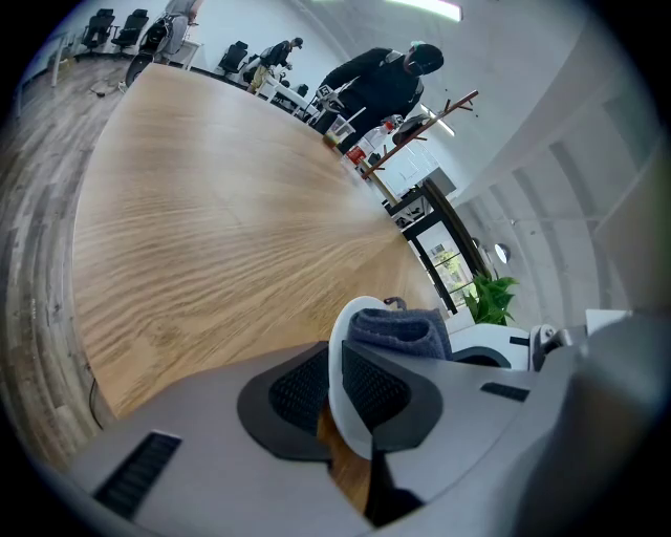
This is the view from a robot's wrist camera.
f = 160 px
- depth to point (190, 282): 0.067 m.
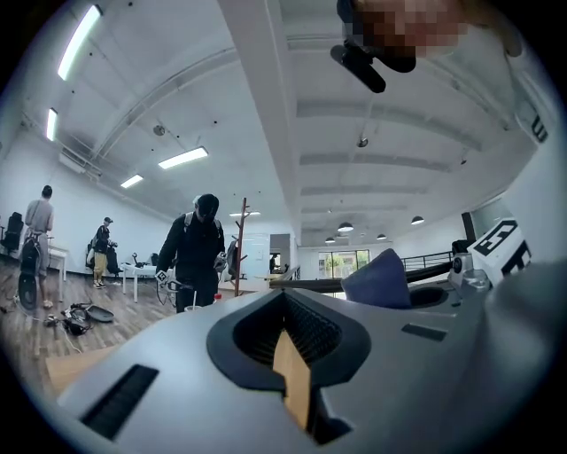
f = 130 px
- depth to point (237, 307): 0.078 m.
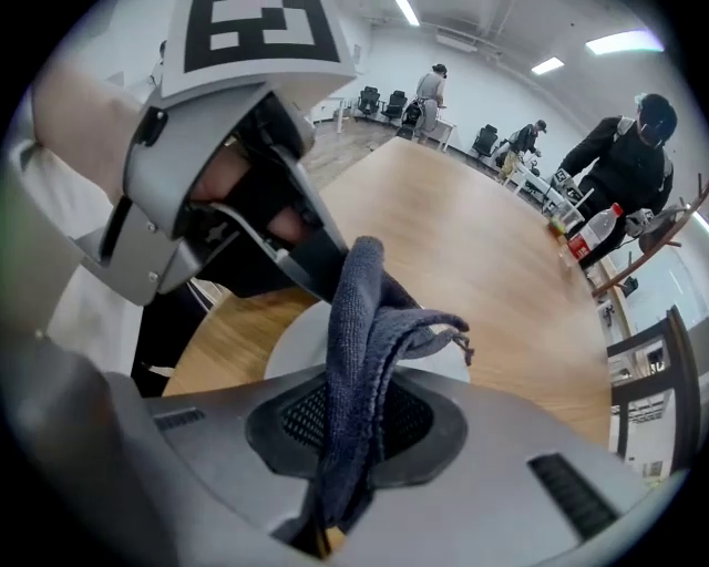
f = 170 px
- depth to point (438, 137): 2.904 m.
